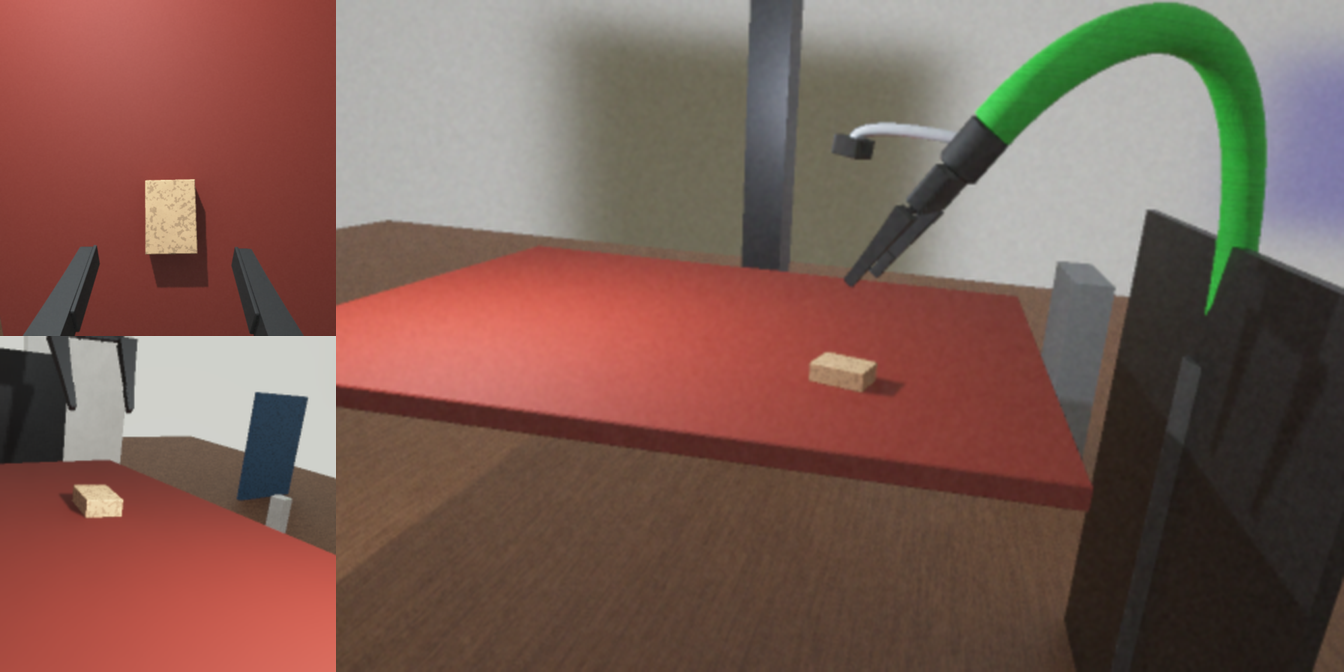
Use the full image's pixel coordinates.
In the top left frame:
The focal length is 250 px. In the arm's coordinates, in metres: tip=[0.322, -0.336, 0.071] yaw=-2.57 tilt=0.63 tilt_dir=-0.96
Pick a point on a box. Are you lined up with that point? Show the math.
Box: at (170, 217)
Going straight down, the gripper lands at: (169, 231)
Offset right in the image ≈ 0.001 m
Offset up in the image ≈ 0.015 m
Image right, in the arm's axes = (cos(yaw), sin(yaw)) = (cos(-2.57), sin(-2.57)) = (-0.841, -0.541)
Image up, in the arm's axes = (-sin(yaw), cos(yaw)) = (0.541, -0.841)
Move = offset right × image right + offset up × image up = 0.001 × (-0.841, -0.541) + 0.015 × (0.541, -0.841) = (0.007, -0.013) m
Goal = tip + move = (0.322, -0.336) + (0.007, -0.013) = (0.329, -0.349) m
Distance to move = √(0.007² + (-0.013)²) = 0.015 m
Lined up (within 0.02 m)? 0.015 < 0.02, so yes
